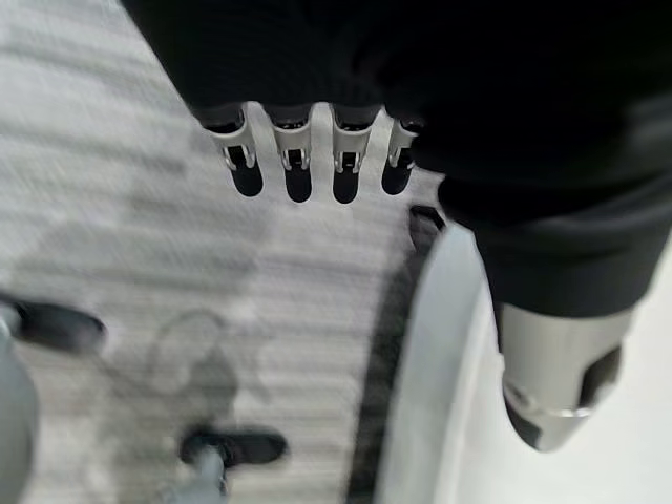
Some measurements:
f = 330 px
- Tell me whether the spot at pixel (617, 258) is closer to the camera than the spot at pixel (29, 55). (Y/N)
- Y
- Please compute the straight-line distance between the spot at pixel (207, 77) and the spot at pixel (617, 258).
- 9.0 cm
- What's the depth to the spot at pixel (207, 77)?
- 7.5 cm
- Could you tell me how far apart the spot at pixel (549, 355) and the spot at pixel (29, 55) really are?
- 74.4 cm
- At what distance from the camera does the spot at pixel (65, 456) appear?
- 50.2 cm
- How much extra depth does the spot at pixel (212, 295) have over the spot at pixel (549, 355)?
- 49.3 cm
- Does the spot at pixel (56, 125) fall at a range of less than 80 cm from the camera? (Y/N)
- Y
